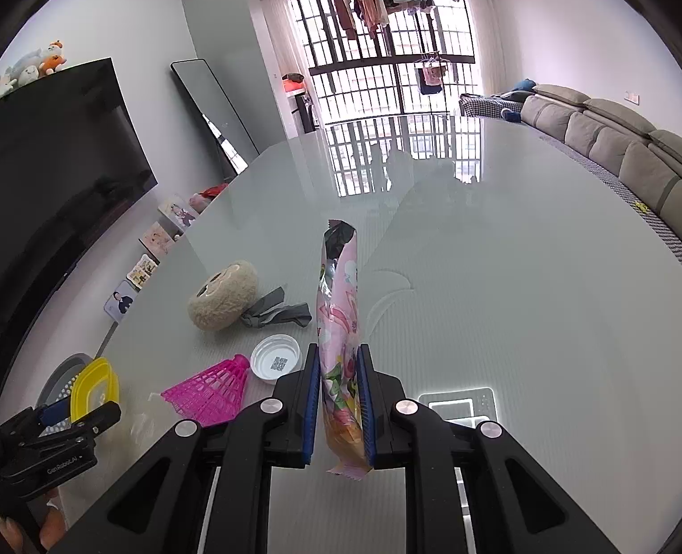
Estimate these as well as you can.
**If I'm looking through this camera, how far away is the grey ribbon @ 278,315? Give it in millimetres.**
Estimated at 219 millimetres.

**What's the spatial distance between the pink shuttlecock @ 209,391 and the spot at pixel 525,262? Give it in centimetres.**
Looks like 29.9 centimetres.

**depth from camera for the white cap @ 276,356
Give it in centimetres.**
Approximately 20.2 centimetres.

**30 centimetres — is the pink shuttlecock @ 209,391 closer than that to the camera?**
Yes

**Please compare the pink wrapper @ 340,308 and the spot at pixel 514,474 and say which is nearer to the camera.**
Closer: the spot at pixel 514,474

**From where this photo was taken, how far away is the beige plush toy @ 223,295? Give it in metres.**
0.206 metres from the camera.

